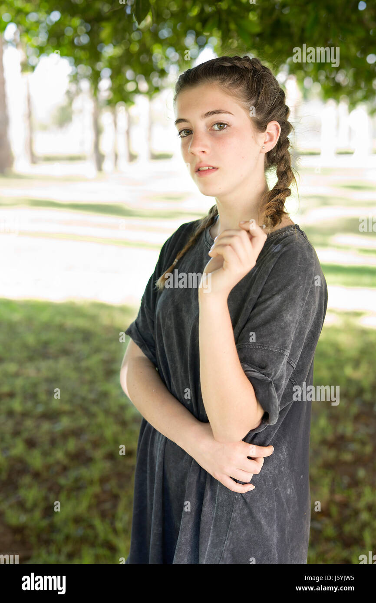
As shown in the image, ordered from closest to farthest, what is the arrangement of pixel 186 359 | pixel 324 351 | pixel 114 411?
pixel 186 359
pixel 114 411
pixel 324 351

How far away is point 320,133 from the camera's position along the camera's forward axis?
1.98m

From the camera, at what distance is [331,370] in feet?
19.2

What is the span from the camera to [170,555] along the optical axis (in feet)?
6.04

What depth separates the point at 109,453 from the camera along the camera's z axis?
443cm

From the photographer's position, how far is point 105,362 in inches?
246

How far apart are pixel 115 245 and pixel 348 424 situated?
8.73m

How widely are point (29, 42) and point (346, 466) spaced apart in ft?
14.0

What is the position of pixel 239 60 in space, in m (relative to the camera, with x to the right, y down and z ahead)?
(0.16, -0.73, 1.62)

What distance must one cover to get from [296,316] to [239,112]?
61 cm

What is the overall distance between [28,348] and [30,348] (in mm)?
23

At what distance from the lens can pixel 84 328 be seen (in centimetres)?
732

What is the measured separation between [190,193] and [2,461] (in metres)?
18.6

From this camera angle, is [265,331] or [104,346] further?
[104,346]

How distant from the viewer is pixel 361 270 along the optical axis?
10.4 m

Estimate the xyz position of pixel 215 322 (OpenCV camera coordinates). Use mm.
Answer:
(68, 52, 1345)

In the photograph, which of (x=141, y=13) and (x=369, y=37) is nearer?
(x=141, y=13)

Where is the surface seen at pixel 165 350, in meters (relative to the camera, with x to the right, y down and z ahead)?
(-0.08, 0.17, 1.82)

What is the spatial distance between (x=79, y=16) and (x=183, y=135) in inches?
101

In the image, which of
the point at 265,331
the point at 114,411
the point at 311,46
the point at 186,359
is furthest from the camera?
the point at 114,411

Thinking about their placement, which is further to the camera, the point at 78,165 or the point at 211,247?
the point at 78,165

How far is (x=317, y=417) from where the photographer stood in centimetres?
502

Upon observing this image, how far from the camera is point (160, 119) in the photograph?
60.9 meters
